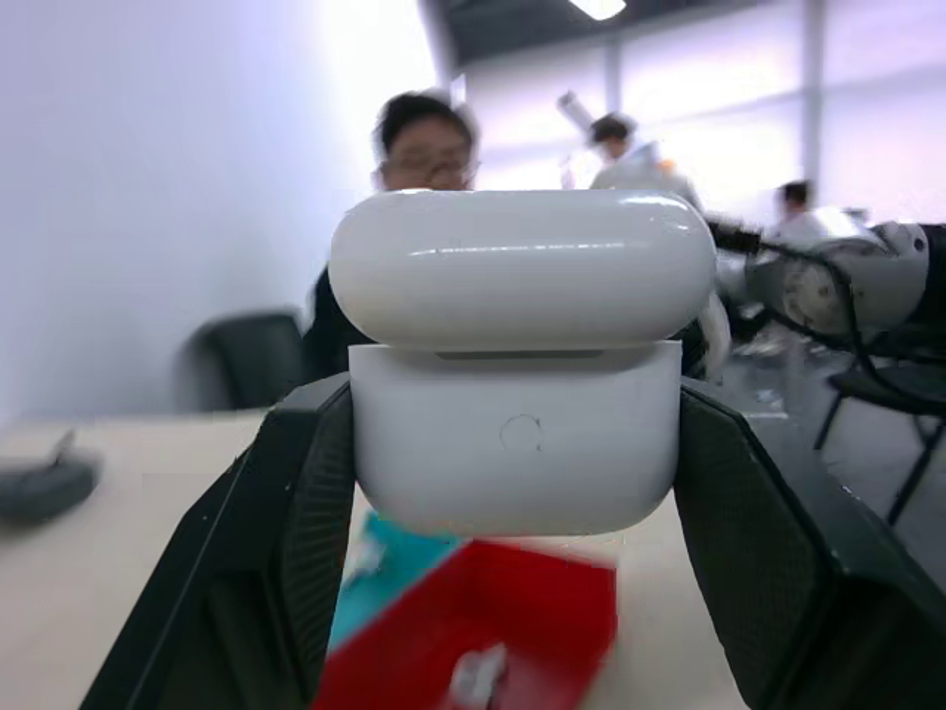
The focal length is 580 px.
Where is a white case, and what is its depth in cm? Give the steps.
Location: (521, 364)
Edge pixels: (354, 442), (677, 438)
Apparent size = √((677 − 354)² + (442 − 438)²) = 323 px
Physical size ≈ 4.9 cm
Depth = focal length × physical size ÷ apparent size = 580 × 4.9 ÷ 323 = 8.8 cm
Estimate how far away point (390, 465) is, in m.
0.089
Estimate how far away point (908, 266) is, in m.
0.312
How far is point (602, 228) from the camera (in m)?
0.077
